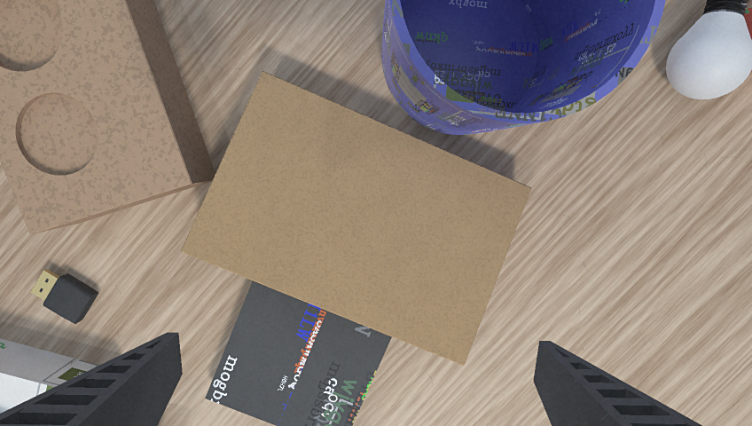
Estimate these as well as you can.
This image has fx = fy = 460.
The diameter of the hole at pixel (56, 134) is 0.036 metres.
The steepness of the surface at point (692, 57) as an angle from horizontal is 58 degrees.
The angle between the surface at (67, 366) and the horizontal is 90 degrees.
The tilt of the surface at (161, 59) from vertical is 0 degrees.
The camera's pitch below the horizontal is 83 degrees.
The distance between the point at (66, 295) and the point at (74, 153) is 0.081 metres.
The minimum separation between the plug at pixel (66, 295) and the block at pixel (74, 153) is 0.027 metres.
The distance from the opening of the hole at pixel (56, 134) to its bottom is 0.003 metres.
